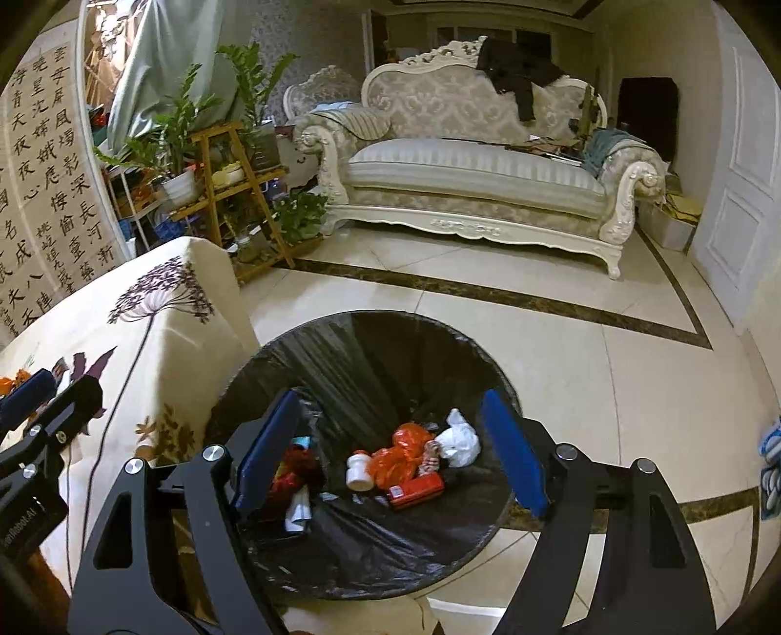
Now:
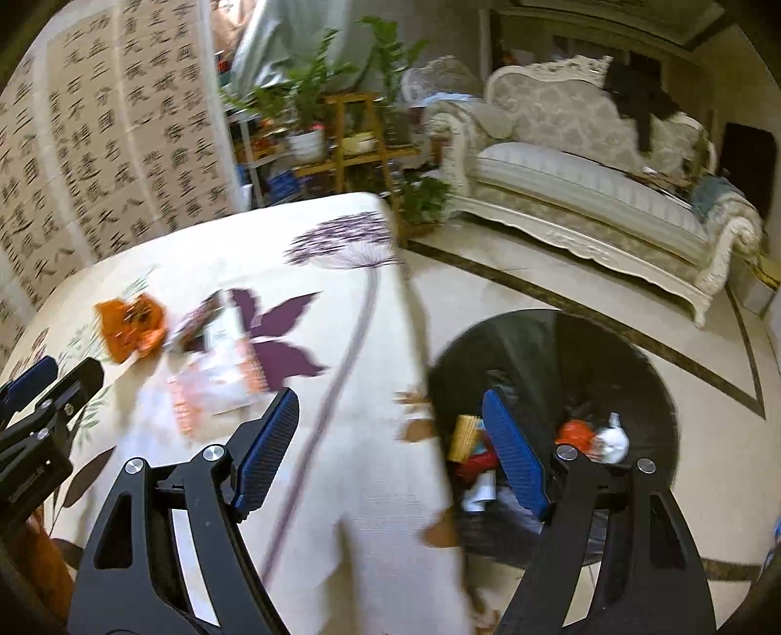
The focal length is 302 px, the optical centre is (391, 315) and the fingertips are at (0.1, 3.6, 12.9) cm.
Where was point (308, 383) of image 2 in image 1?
[96, 423]
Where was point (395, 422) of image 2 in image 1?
[133, 449]
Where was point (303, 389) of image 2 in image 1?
[93, 428]
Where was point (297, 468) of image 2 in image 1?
[88, 489]
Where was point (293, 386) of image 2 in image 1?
[89, 427]
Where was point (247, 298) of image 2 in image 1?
[82, 360]
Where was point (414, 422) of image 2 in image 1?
[139, 449]
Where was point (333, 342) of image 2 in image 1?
[113, 388]
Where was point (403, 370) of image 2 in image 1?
[143, 404]
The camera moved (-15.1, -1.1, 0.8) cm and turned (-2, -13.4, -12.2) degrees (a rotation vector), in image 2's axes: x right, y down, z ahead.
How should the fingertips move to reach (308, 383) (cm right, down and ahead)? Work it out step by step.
Match in image 1: (96, 423)
Lens distortion: too large to triangulate
Depth by eye ≈ 17.9 cm
Right of the camera ≈ -5.2 cm
Down from the camera ≈ 4.2 cm
From the fingertips = (right, down, depth) − fingertips = (-5.2, 4.2, 17.9) − (0.1, 3.6, 12.9) = (-5.3, 0.6, 5.0) cm
Between the fingers? no
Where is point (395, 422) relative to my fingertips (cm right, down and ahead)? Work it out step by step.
Match in image 1: (133, 449)
Lens distortion: too large to triangulate
Depth by eye ≈ 15.7 cm
Right of the camera ≈ 0.2 cm
Down from the camera ≈ 5.8 cm
From the fingertips = (right, down, depth) − fingertips = (0.2, 5.8, 15.7) − (0.1, 3.6, 12.9) = (0.1, 2.2, 2.8) cm
Between the fingers? no
